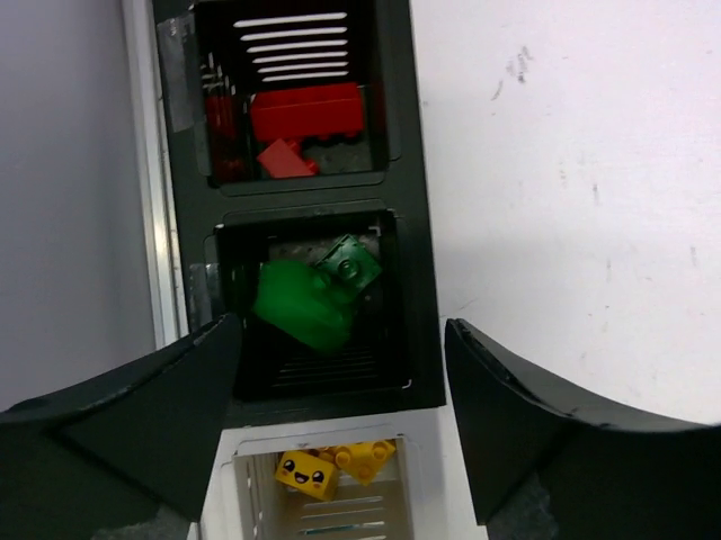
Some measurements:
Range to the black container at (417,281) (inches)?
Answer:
From the viewpoint of this photo, the black container at (417,281) is 7.3 inches away.
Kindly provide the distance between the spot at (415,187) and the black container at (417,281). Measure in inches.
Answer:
In the real scene, the spot at (415,187) and the black container at (417,281) are separated by 1.6 inches, point to point.
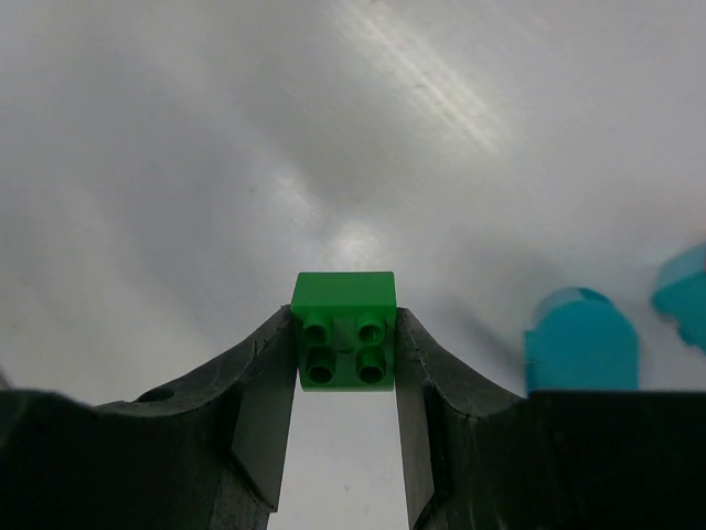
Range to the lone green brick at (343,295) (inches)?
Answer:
From the viewpoint of this photo, the lone green brick at (343,295) is 5.2 inches away.
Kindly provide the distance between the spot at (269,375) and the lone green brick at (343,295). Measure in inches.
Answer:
In the real scene, the spot at (269,375) and the lone green brick at (343,295) are separated by 1.6 inches, point to point.
